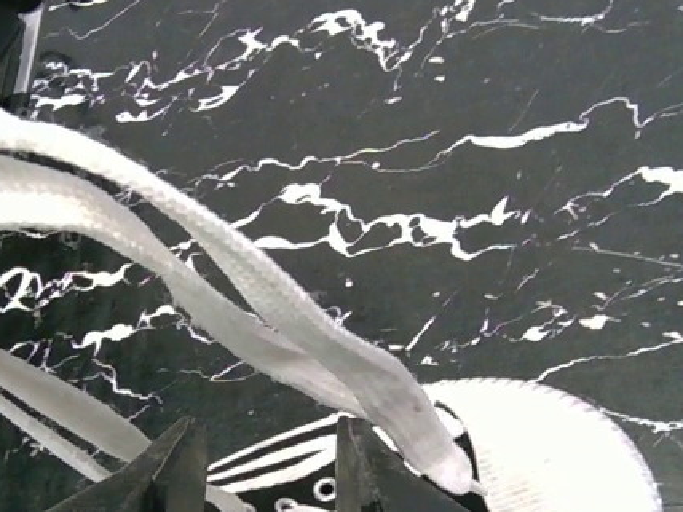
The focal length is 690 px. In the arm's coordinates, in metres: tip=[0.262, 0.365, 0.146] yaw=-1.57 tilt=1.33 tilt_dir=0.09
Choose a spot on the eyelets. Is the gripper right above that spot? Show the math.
Eyelets: at (286, 508)
Going straight down, the gripper lands at: (266, 431)
Error right in the image ≈ -0.024 m, ignoring height (the point only appears right of the landing spot because of the viewpoint)
Error up in the image ≈ 0.001 m
Image right, in the arm's axes = (cos(yaw), sin(yaw)) = (cos(-1.57), sin(-1.57)) = (0.001, -1.000)
Image up, in the arm's axes = (-sin(yaw), cos(yaw)) = (1.000, 0.001)
Move = error right * image right + error up * image up = -0.024 * (0.001, -1.000) + 0.001 * (1.000, 0.001) = (0.001, 0.024) m
Goal = tip + move = (0.262, 0.365) + (0.001, 0.024) = (0.263, 0.389) m
Length of the move = sqrt(0.001^2 + 0.024^2) = 0.024 m
Lined up (within 0.02 m)? 0.024 >= 0.02, so no
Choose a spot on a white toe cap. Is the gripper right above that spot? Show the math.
White toe cap: at (565, 455)
Going straight down, the gripper lands at: (266, 431)
Error right in the image ≈ 0.062 m
Error up in the image ≈ 0.013 m, ignoring height (the point only appears below the landing spot because of the viewpoint)
Image right, in the arm's axes = (cos(yaw), sin(yaw)) = (cos(-1.57), sin(-1.57)) = (0.001, -1.000)
Image up, in the arm's axes = (-sin(yaw), cos(yaw)) = (1.000, 0.001)
Move = error right * image right + error up * image up = 0.062 * (0.001, -1.000) + 0.013 * (1.000, 0.001) = (0.013, -0.062) m
Goal = tip + move = (0.262, 0.365) + (0.013, -0.062) = (0.275, 0.303) m
Length of the move = sqrt(0.013^2 + (-0.062)^2) = 0.063 m
Lined up (within 0.02 m)? 0.063 >= 0.02, so no
